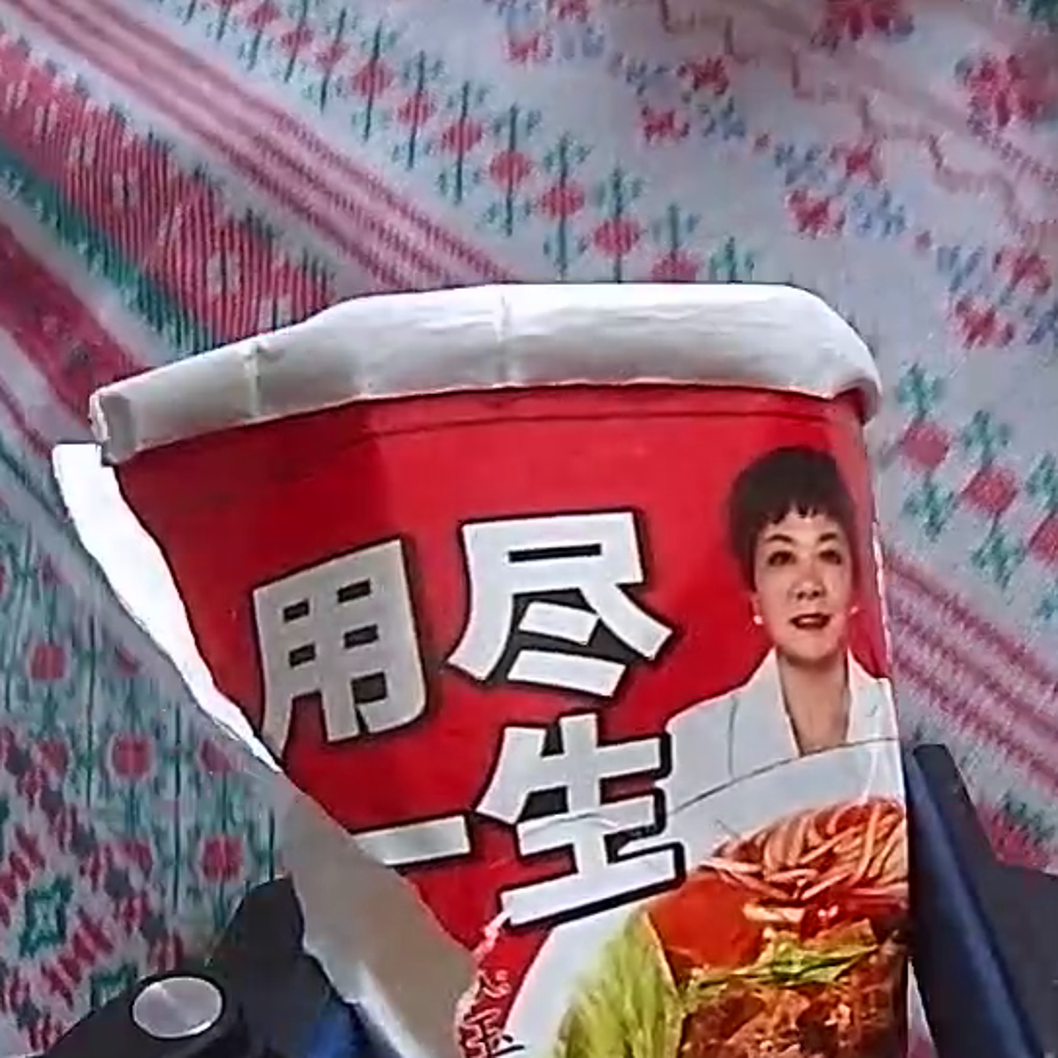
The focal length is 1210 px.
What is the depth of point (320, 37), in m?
0.201
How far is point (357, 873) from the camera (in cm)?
8.4
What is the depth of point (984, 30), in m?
0.183
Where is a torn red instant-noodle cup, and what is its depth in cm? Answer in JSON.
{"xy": [534, 589], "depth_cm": 8.7}
